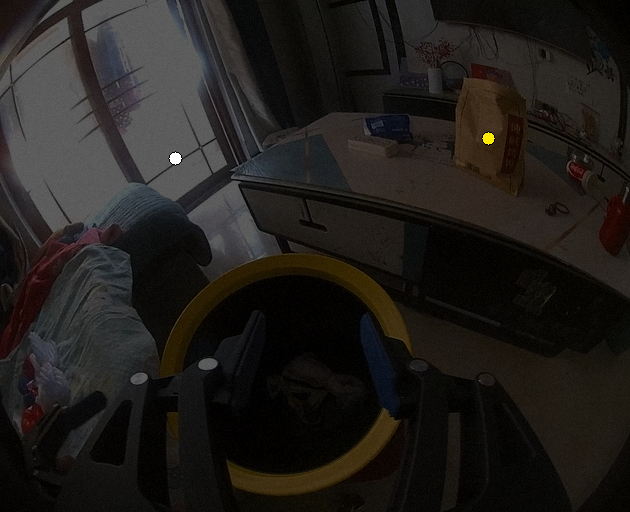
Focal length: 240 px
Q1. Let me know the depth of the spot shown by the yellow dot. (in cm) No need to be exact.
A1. roughly 37 centimeters

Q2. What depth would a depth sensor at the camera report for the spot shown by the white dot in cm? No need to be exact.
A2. roughly 153 centimeters

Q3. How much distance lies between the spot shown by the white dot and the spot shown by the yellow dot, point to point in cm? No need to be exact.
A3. roughly 191 centimeters

